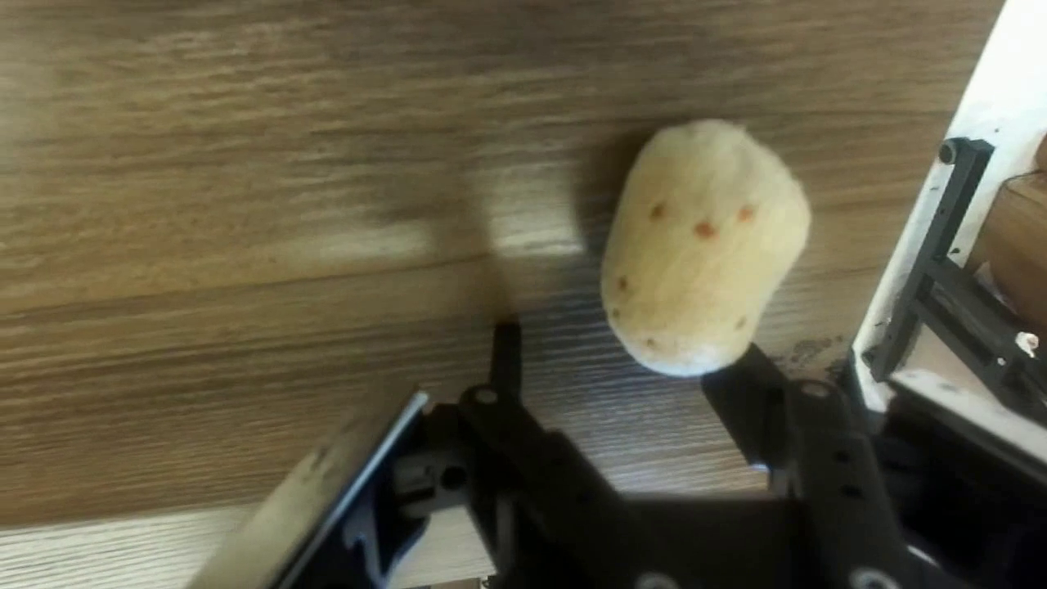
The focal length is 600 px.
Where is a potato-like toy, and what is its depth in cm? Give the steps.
Pixel: (705, 254)
Edge pixels: (619, 204), (775, 292)
Size in the image = √((775 - 619)² + (292 - 204)²) = 179 px
Real size ≈ 3.8 cm
Depth = focal length · real size / size in the image = 600 · 3.8 / 179 = 12.7 cm
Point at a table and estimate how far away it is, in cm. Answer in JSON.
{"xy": [245, 197], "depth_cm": 12.7}
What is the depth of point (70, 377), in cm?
15.3
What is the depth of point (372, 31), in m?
0.109
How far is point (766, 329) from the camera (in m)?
0.175
